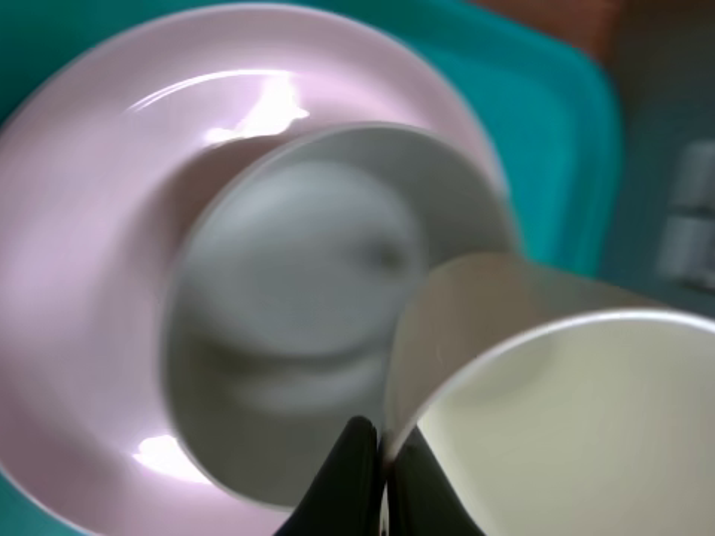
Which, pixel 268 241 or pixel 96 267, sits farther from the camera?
pixel 268 241

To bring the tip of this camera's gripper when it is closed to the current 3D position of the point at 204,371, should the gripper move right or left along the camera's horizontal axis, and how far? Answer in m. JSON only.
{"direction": "left", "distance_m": 0.056}

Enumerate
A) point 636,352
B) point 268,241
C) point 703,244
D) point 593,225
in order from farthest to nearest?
point 593,225 > point 703,244 > point 268,241 > point 636,352

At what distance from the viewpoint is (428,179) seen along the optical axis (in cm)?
17.8

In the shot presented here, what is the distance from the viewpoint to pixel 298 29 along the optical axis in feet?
0.486

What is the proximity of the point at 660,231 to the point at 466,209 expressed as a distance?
0.325ft

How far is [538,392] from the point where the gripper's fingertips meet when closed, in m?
0.049

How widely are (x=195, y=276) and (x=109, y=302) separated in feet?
0.088

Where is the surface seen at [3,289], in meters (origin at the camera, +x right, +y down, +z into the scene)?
(-0.095, 0.006, 0.134)

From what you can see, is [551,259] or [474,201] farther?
[551,259]

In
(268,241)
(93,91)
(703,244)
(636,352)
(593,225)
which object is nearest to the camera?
(636,352)

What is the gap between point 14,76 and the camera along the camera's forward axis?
0.137 metres

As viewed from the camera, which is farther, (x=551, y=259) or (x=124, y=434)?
(x=551, y=259)

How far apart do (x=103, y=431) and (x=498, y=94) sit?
202mm

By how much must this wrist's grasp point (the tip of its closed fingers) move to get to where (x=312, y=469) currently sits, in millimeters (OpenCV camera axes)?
(-19, 35, 72)

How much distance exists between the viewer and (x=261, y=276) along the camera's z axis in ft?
0.576

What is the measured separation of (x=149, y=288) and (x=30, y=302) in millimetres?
32

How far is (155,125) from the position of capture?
14.5 centimetres

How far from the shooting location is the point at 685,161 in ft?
0.655

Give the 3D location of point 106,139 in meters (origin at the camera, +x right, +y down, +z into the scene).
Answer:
(-0.070, -0.036, 0.138)

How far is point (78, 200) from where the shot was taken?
14.1 centimetres

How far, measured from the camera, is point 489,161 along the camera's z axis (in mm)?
189

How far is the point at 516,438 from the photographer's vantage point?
12.0cm

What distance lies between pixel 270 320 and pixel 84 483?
0.252ft

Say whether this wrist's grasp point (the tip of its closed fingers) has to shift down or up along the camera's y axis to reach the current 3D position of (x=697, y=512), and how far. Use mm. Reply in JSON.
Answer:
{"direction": "down", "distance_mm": 18}

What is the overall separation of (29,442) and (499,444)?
13.4 centimetres

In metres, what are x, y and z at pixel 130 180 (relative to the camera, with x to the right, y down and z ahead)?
(-0.067, -0.026, 0.147)
